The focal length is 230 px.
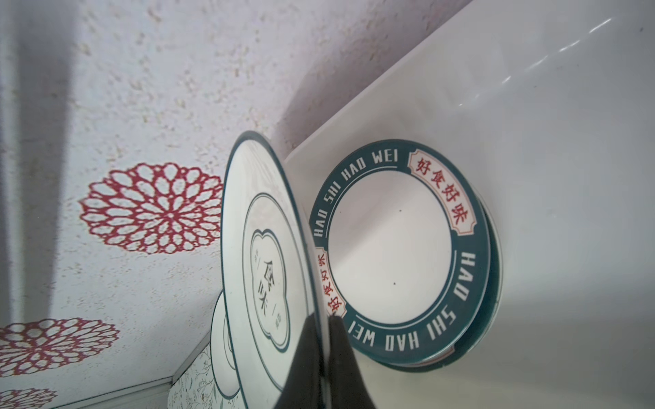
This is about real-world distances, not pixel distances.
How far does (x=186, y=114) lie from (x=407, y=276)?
25.2 cm

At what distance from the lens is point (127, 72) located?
186mm

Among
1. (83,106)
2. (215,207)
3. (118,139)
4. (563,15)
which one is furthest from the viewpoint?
(215,207)

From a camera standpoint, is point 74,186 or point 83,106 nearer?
point 83,106

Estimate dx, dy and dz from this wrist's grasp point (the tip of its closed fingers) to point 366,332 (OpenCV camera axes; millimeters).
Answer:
(39, 64, 116)

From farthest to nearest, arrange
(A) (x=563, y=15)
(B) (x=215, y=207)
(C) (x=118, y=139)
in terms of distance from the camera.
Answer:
(B) (x=215, y=207), (C) (x=118, y=139), (A) (x=563, y=15)

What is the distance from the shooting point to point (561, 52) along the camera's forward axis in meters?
0.160

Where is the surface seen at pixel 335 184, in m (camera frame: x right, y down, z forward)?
(0.011, -0.015, 0.255)

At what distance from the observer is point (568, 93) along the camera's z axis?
0.157m

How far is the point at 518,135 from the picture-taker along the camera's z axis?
0.568ft

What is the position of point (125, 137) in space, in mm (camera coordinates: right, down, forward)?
(-192, -55, 219)

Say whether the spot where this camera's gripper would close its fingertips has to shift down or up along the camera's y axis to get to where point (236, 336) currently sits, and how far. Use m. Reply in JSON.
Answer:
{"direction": "down", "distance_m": 0.057}

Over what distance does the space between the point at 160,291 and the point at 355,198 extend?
1.334 ft

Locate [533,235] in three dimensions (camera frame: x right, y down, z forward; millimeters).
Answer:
(144, 24, 158)

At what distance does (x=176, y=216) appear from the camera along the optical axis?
0.310 m

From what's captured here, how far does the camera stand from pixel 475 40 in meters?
0.163

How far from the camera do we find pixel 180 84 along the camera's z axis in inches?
8.09

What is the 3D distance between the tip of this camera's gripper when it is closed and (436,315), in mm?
117

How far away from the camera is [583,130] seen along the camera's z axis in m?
0.149

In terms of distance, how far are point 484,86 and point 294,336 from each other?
0.227 meters

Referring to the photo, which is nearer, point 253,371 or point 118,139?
point 253,371

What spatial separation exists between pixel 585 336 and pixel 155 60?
0.351m

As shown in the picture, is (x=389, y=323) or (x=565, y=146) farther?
(x=389, y=323)

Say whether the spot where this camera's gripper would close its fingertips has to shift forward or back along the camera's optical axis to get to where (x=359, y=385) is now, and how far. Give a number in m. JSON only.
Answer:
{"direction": "back", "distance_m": 0.033}

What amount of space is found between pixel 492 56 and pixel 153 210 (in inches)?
15.00

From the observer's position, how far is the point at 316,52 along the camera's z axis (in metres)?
0.228

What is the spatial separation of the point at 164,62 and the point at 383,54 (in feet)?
0.698
